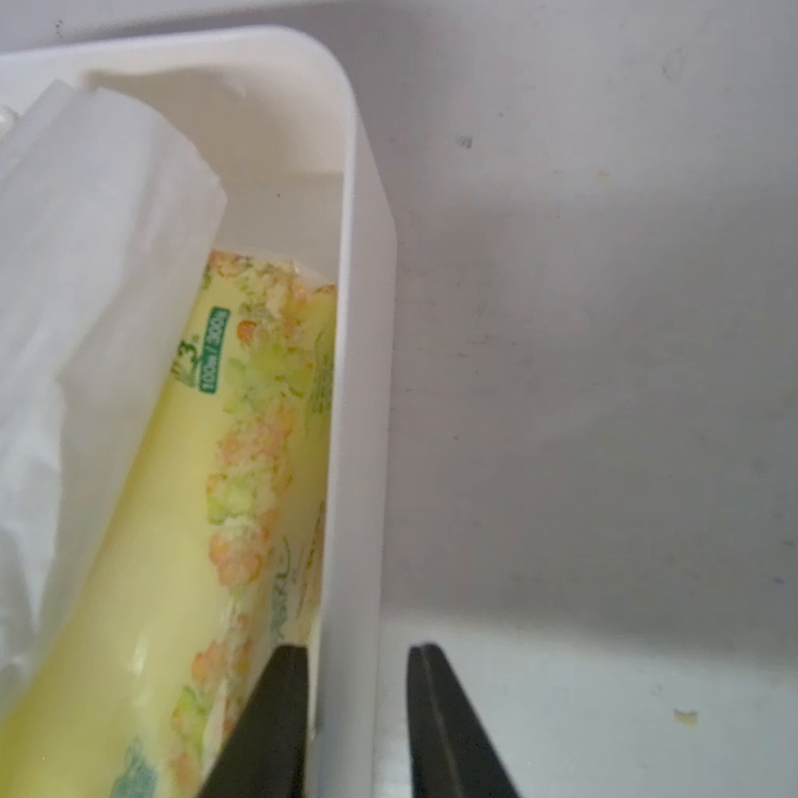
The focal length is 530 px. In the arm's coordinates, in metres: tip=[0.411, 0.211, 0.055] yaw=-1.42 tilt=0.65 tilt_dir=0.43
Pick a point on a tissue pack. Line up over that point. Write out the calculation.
Tissue pack: at (119, 556)
Going straight down, the gripper lands at: (352, 672)
Offset right in the image ≈ -0.043 m
Offset up in the image ≈ 0.018 m
Image right, in the arm's axes = (cos(yaw), sin(yaw)) = (cos(-1.42), sin(-1.42)) = (0.150, -0.989)
Image up, in the arm's axes = (-sin(yaw), cos(yaw)) = (0.989, 0.150)
Move = offset right * image right + offset up * image up = -0.043 * (0.150, -0.989) + 0.018 * (0.989, 0.150) = (0.011, 0.045) m
New position = tip + move = (0.411, 0.211) + (0.011, 0.045) = (0.422, 0.256) m
Length of the move = sqrt(0.011^2 + 0.045^2) = 0.046 m
Lined up before the move (within 0.02 m)? 0.046 >= 0.02, so no
